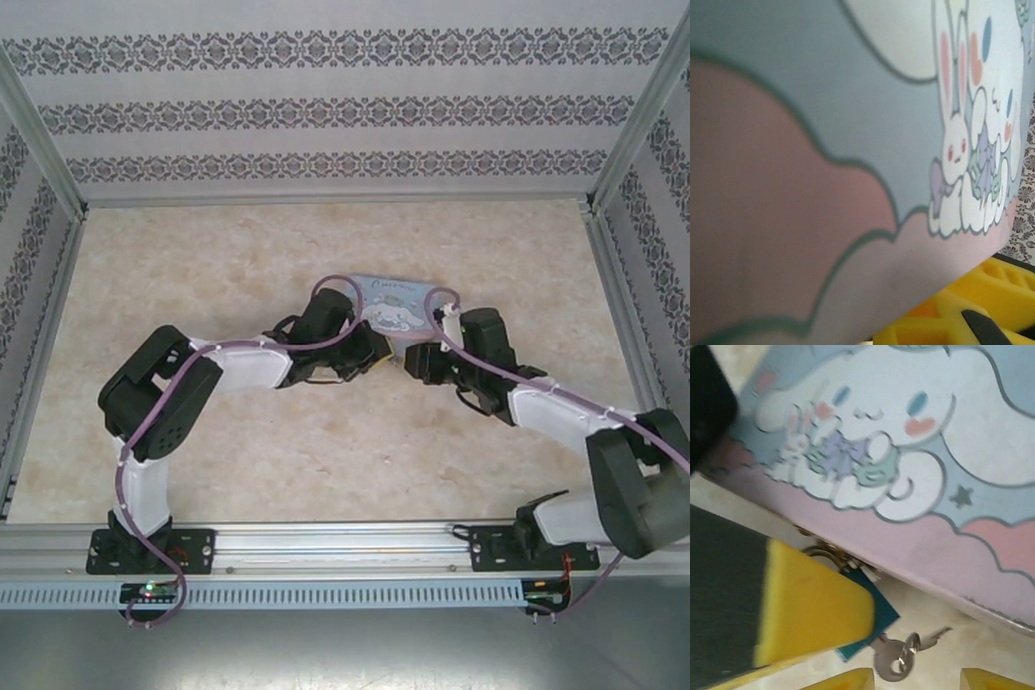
fingertips to the padlock @ (868, 618): 1.3 in
sensor-to-key @ (897, 655) distance: 4.8 in
